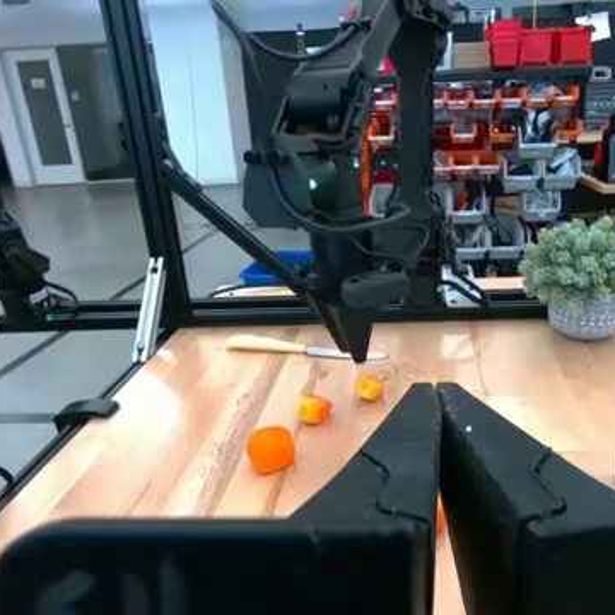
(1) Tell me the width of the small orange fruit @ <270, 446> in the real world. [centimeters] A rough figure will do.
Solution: It's about 4cm across.
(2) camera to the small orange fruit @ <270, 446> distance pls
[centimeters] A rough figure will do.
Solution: 48cm from the camera.
